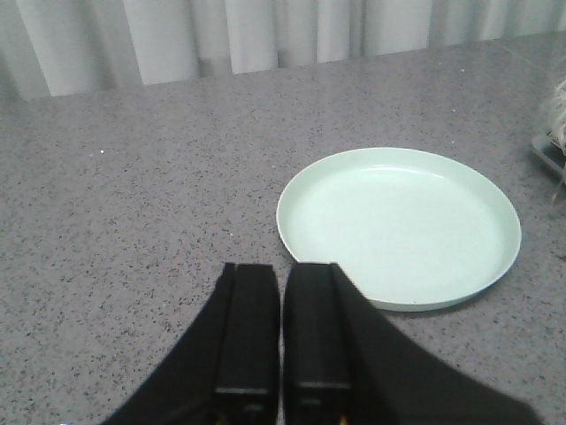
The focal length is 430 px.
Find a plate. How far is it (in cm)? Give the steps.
Pixel: (419, 229)
Edges: (305, 168), (497, 280)
Size in the image = sqrt((497 - 305)^2 + (280 - 168)^2) = 222 px
Physical size ≈ 18.3 cm
Depth = focal length * physical size / size in the image = 430 * 18.3 / 222 = 35.4 cm
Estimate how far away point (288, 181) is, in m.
0.42
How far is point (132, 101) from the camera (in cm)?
59.5
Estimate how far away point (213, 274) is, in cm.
33.2
